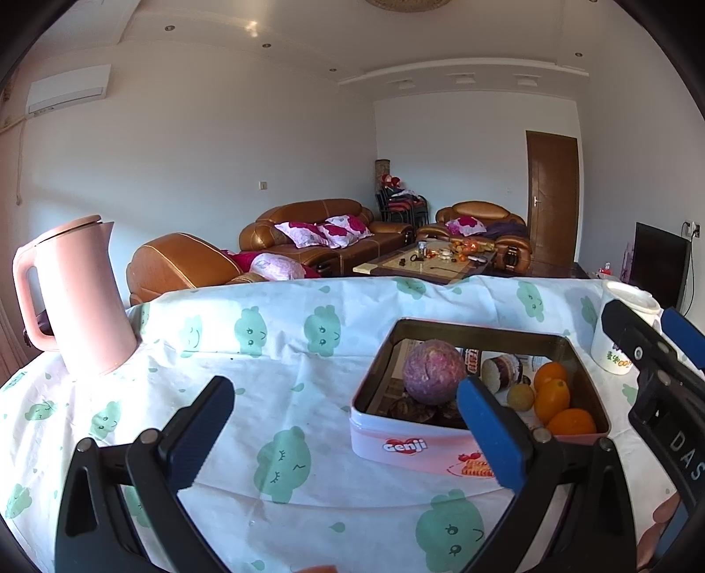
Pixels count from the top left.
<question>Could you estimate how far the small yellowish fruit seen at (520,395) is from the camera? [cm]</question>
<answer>About 18.8 cm</answer>
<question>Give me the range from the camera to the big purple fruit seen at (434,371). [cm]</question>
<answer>About 17.7 cm</answer>
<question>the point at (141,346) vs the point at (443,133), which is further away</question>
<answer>The point at (443,133)</answer>
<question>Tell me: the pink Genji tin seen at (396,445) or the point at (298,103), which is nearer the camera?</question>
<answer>The pink Genji tin seen at (396,445)</answer>
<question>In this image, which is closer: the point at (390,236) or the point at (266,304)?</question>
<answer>The point at (266,304)</answer>
